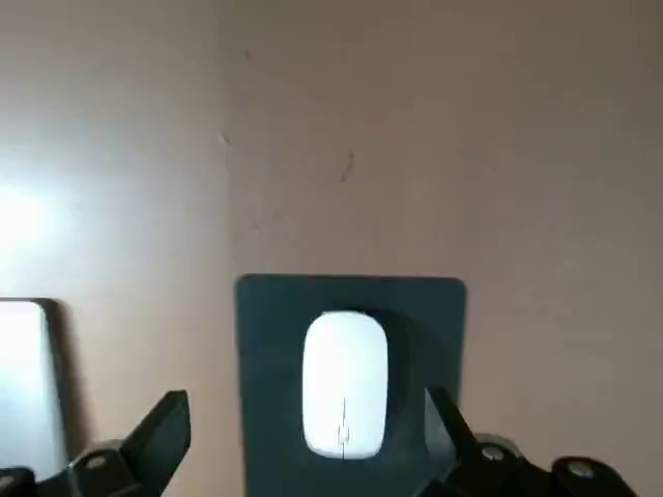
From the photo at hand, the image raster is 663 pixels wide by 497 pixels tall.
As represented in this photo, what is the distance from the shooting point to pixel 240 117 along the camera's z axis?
0.894ft

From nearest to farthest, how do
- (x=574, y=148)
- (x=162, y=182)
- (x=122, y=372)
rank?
(x=574, y=148) < (x=162, y=182) < (x=122, y=372)

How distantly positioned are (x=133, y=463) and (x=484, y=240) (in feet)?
0.793

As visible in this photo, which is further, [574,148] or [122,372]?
[122,372]

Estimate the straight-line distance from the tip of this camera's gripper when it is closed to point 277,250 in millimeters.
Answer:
148

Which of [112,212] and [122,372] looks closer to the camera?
[112,212]

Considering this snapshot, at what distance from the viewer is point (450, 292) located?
286 millimetres

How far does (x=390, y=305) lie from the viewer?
29.1 centimetres

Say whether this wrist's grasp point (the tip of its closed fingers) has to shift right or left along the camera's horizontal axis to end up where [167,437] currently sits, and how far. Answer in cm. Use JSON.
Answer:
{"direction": "left", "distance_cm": 4.2}

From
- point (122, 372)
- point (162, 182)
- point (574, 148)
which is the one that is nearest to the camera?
point (574, 148)

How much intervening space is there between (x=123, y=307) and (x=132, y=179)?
0.098m

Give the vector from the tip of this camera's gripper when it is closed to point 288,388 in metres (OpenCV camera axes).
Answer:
(-0.026, 0.053, 0.155)

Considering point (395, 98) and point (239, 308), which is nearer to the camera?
point (395, 98)

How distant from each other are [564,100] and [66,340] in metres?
0.401

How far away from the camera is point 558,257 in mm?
275

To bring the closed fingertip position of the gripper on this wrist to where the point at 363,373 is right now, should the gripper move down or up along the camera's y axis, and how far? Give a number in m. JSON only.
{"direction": "down", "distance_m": 0.029}

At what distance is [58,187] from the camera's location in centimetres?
29.2

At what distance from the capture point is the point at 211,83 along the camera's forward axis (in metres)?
0.269

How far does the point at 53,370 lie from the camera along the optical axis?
1.025ft

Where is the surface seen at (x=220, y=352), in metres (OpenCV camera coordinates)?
(-0.087, 0.079, 0.308)

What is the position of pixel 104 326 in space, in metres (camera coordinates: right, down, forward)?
(-0.179, 0.060, 0.311)

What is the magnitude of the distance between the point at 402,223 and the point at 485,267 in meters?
0.066

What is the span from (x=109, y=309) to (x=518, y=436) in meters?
0.329

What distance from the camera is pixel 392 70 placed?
26.0 centimetres

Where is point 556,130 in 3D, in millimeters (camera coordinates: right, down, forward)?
(146, -78, 259)

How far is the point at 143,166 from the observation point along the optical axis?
28.4 cm

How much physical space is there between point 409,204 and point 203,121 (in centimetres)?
15.3
